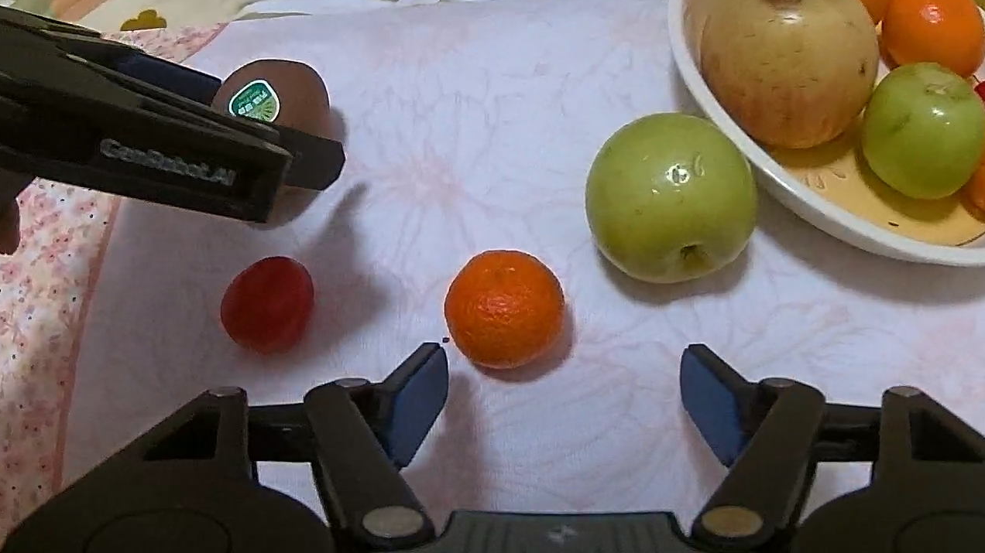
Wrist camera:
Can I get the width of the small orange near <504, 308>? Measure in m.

Approx. 0.035 m

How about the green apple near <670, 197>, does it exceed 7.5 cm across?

No

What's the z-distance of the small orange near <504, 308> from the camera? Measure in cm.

Approx. 16.1 cm

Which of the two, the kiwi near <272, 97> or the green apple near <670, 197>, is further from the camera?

The kiwi

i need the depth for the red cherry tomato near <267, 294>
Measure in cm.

Approx. 16.9 cm

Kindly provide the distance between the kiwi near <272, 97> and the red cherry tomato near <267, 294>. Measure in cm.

Approx. 7.4 cm

